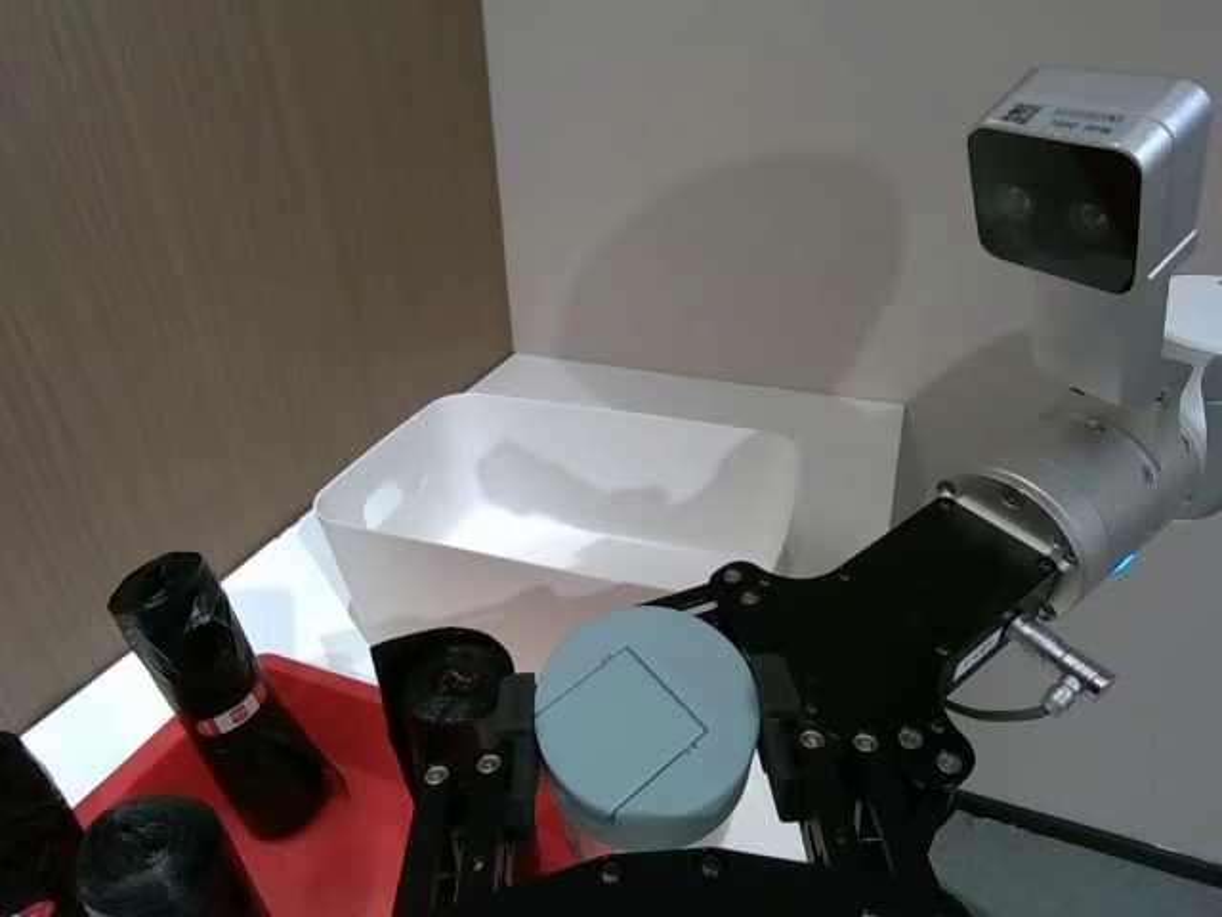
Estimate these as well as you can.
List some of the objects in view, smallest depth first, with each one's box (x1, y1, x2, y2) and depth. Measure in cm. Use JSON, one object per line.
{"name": "black plastic bag roll", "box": [76, 797, 267, 917], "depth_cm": 22.5}
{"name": "black plastic bag roll", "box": [109, 552, 338, 837], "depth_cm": 33.0}
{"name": "red tray", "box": [76, 655, 571, 917], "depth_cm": 38.8}
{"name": "white plastic bin", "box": [315, 394, 798, 671], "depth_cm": 64.6}

